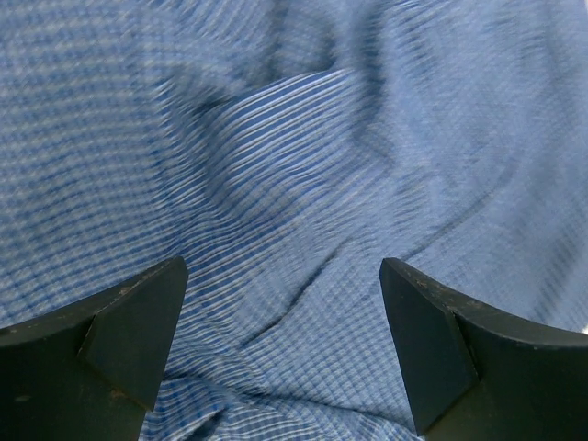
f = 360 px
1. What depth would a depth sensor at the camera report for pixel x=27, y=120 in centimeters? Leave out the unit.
18.4
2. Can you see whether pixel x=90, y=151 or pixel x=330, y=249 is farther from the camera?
pixel x=330, y=249
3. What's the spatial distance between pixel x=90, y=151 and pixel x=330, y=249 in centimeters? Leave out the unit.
16.8
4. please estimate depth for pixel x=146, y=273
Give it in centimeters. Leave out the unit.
12.3
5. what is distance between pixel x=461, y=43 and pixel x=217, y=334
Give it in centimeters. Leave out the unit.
29.0
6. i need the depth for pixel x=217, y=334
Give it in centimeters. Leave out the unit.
23.0
